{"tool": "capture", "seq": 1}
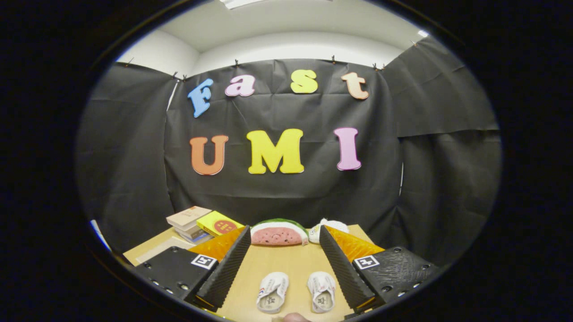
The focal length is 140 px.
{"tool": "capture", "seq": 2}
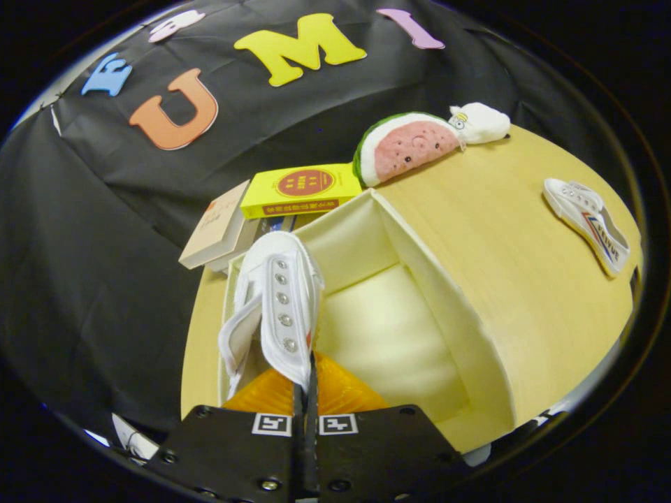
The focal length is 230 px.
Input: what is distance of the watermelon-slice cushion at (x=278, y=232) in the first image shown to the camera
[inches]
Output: 22.7 in
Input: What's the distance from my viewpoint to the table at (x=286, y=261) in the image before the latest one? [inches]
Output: 17.9 in
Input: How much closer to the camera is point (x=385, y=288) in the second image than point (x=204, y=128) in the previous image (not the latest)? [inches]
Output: 22.8 in
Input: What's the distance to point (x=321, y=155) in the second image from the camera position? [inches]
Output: 26.9 in
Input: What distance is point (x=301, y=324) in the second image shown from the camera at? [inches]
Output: 5.0 in
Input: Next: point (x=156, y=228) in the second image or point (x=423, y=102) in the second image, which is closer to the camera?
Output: point (x=423, y=102) in the second image
